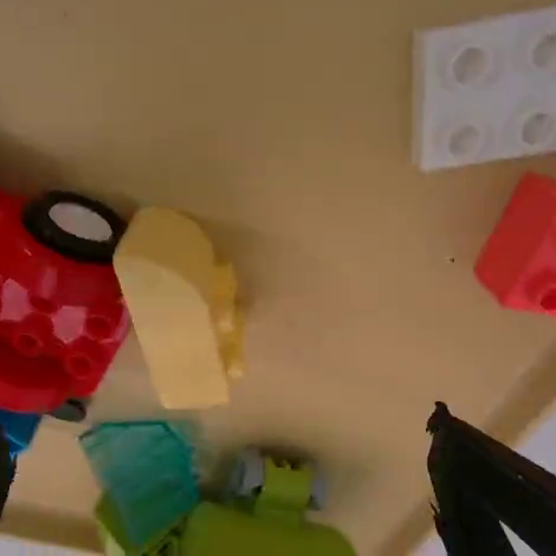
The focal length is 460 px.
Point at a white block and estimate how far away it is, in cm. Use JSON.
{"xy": [503, 83], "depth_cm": 10.8}
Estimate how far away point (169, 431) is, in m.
0.176
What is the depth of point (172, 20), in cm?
10.9
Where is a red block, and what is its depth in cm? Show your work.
Location: (541, 247)
Edge pixels: (530, 174), (530, 311)
Apparent size = 311 - 174 = 137 px
Physical size ≈ 3.7 cm
Distance = focal length · physical size / apparent size = 460 · 3.7 / 137 = 12.4 cm
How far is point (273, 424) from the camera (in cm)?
17.6
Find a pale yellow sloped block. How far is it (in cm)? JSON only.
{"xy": [173, 314], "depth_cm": 11.5}
